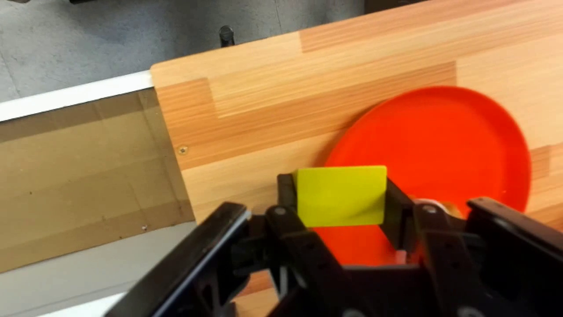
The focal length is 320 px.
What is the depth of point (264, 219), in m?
0.126
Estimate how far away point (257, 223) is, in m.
0.125
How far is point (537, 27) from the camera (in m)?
0.256
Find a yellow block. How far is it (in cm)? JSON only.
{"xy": [341, 193], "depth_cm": 15.0}
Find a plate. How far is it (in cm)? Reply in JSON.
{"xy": [440, 136], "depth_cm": 26.2}
